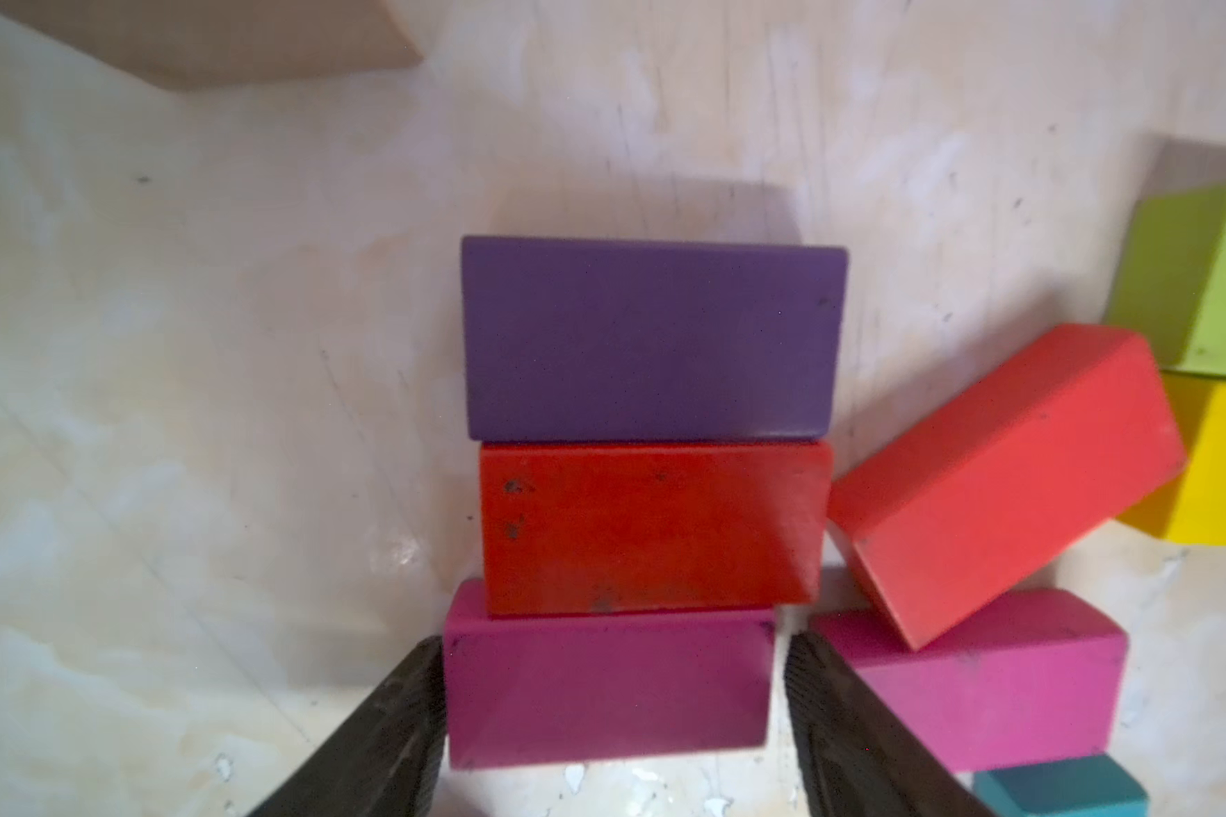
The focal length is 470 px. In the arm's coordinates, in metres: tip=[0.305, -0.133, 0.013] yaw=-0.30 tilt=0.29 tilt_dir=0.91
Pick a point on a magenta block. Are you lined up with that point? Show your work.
Magenta block: pixel (606, 686)
Going straight down, the gripper lands at: (612, 663)
Gap right in the picture ≈ -0.002 m
Gap up in the picture ≈ 0.003 m
Picture right, in the arm's axes = (cos(yaw), sin(yaw)) = (cos(-0.30), sin(-0.30)) = (0.955, -0.296)
Picture up, in the arm's axes = (-sin(yaw), cos(yaw)) = (0.296, 0.955)
Move = gap right · picture right + gap up · picture up = -0.002 · (0.955, -0.296) + 0.003 · (0.296, 0.955) = (-0.001, 0.003) m
Goal = tip + move = (0.305, -0.133) + (-0.001, 0.003) = (0.304, -0.130) m
Distance to move = √((-0.001)² + 0.003²) = 0.003 m
Lined up (within 0.02 m)? 0.003 < 0.02, so yes
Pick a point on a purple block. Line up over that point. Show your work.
Purple block: pixel (652, 339)
Going straight down, the gripper lands at: (612, 663)
Gap right in the picture ≈ 0.006 m
Gap up in the picture ≈ 0.063 m
Picture right, in the arm's axes = (cos(yaw), sin(yaw)) = (cos(-0.30), sin(-0.30)) = (0.955, -0.296)
Picture up, in the arm's axes = (-sin(yaw), cos(yaw)) = (0.296, 0.955)
Move = gap right · picture right + gap up · picture up = 0.006 · (0.955, -0.296) + 0.063 · (0.296, 0.955) = (0.024, 0.058) m
Goal = tip + move = (0.305, -0.133) + (0.024, 0.058) = (0.329, -0.075) m
Distance to move = √(0.024² + 0.058²) = 0.063 m
Lined up before the move (within 0.02 m)? 0.063 ≥ 0.02, so no
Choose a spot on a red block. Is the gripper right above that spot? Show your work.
Red block: pixel (652, 526)
Going straight down, the gripper lands at: (612, 663)
Gap right in the picture ≈ 0.007 m
Gap up in the picture ≈ 0.032 m
Picture right, in the arm's axes = (cos(yaw), sin(yaw)) = (cos(-0.30), sin(-0.30)) = (0.955, -0.296)
Picture up, in the arm's axes = (-sin(yaw), cos(yaw)) = (0.296, 0.955)
Move = gap right · picture right + gap up · picture up = 0.007 · (0.955, -0.296) + 0.032 · (0.296, 0.955) = (0.016, 0.028) m
Goal = tip + move = (0.305, -0.133) + (0.016, 0.028) = (0.321, -0.105) m
Distance to move = √(0.016² + 0.028²) = 0.032 m
Lined up (within 0.02 m)? 0.032 ≥ 0.02, so no
